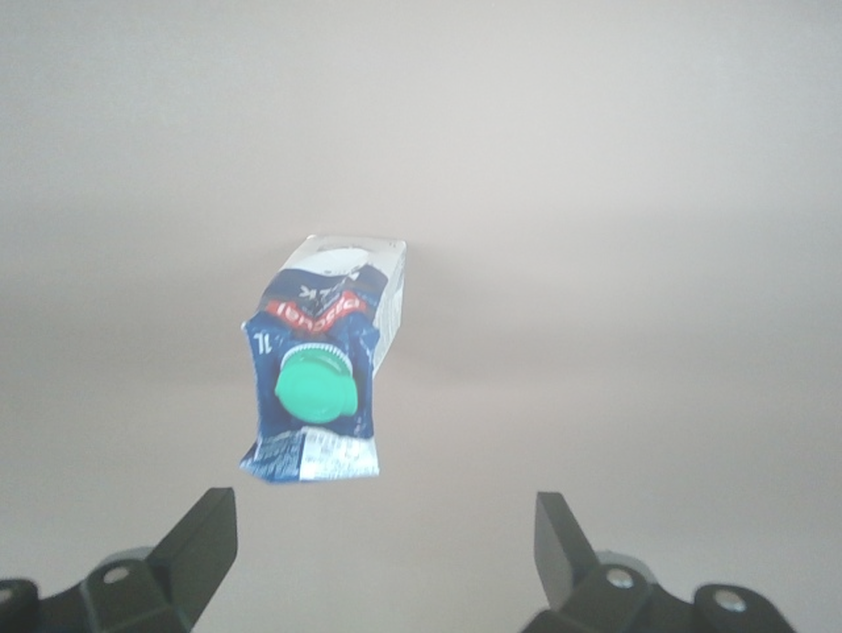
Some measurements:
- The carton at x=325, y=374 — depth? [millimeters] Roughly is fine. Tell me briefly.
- The carton at x=325, y=374 sits about 207 mm away.
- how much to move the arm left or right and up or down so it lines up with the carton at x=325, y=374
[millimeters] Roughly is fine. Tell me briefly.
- Slide 29 mm to the left and 32 mm up.
